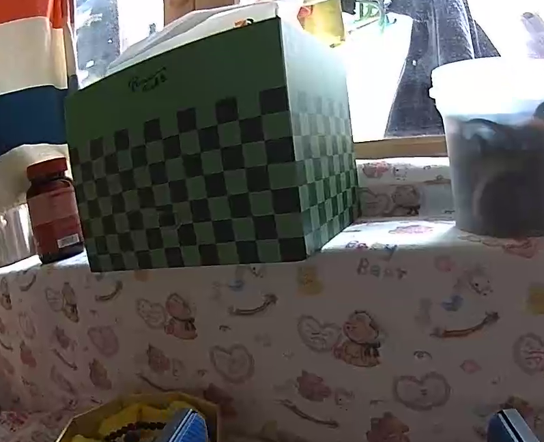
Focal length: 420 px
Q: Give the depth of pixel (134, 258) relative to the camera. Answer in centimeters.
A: Approx. 27.4 centimeters
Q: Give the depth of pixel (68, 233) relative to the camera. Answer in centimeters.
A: Approx. 39.6 centimeters
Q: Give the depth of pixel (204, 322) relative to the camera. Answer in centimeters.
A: Approx. 28.8 centimeters
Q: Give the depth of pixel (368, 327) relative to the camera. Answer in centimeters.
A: Approx. 23.6 centimeters
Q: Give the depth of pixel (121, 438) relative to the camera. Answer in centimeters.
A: Approx. 25.5 centimeters
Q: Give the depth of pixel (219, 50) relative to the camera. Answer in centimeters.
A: Approx. 21.8 centimeters
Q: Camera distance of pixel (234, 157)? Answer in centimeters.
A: Approx. 22.6 centimeters
